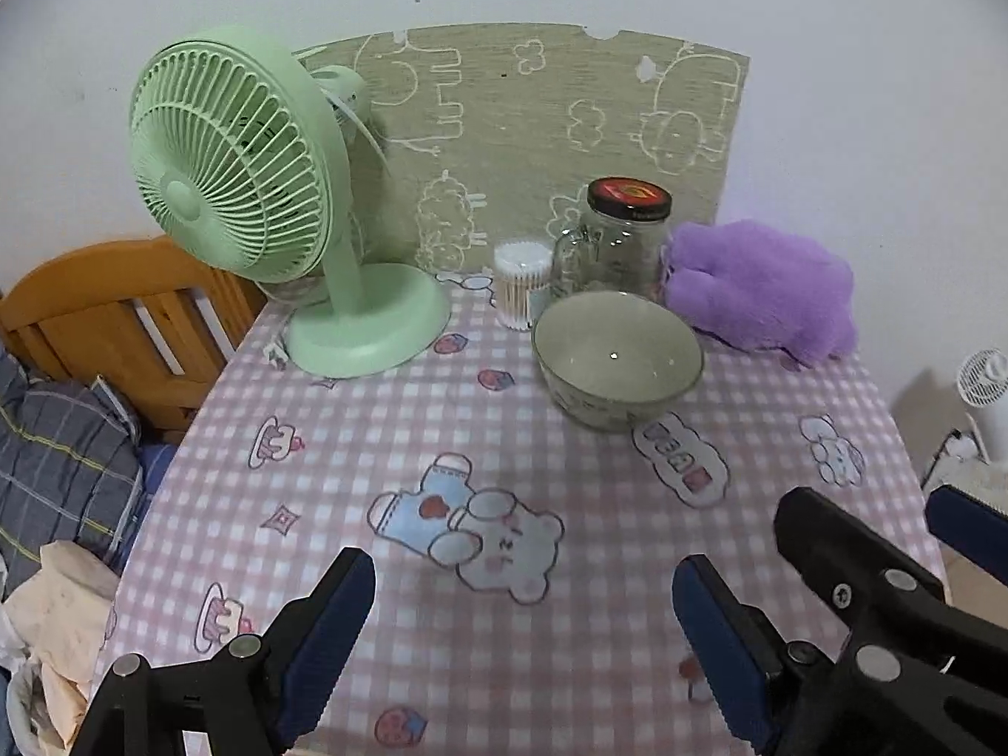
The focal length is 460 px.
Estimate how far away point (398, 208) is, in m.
0.437
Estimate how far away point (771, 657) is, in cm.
6.9
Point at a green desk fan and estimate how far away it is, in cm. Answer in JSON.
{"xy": [279, 211], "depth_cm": 22.6}
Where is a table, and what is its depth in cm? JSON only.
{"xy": [590, 582], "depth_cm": 27.8}
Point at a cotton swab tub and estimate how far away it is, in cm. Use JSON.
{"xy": [520, 282], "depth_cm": 38.5}
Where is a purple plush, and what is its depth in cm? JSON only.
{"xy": [764, 285], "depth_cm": 37.1}
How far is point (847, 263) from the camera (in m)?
0.383
